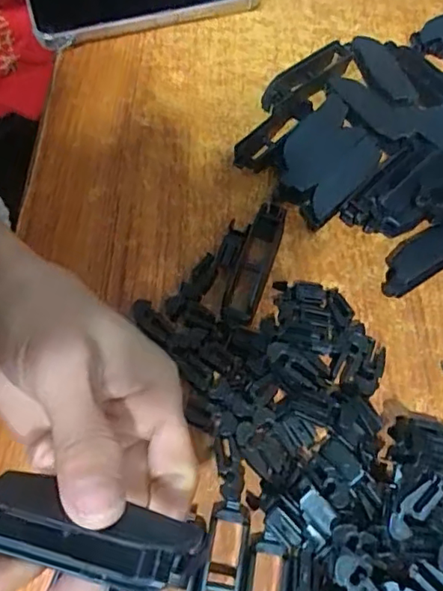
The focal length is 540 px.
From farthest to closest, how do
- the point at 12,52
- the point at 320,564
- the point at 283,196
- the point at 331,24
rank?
the point at 12,52 > the point at 331,24 > the point at 283,196 > the point at 320,564

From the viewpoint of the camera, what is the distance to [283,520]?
0.233 meters

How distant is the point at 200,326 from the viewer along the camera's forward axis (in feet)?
0.905

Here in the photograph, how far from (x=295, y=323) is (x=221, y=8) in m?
0.258

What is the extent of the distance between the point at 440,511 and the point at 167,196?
0.713 ft

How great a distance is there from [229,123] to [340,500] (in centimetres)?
23.6

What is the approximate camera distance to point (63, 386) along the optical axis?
17.9 centimetres

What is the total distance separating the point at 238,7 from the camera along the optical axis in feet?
1.291

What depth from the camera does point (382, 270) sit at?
0.299 metres

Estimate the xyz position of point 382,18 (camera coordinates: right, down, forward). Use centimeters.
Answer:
(12.4, -21.4, 40.1)

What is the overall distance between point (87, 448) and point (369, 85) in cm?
29.0

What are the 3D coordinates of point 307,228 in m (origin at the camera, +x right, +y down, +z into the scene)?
(0.050, -0.039, 0.312)

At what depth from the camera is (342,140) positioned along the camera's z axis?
32.3 centimetres

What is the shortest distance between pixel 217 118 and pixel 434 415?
0.224 m

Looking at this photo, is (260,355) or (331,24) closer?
(260,355)

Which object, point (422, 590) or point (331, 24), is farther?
point (331, 24)

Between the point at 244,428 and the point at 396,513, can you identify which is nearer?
the point at 396,513

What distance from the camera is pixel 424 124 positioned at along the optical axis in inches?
12.94

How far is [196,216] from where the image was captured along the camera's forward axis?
12.49 inches

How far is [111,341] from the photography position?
0.651 feet

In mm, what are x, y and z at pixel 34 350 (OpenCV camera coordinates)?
(-60, 18, 180)

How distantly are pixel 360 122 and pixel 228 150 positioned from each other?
85 millimetres

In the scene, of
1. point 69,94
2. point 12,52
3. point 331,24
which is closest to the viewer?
point 69,94
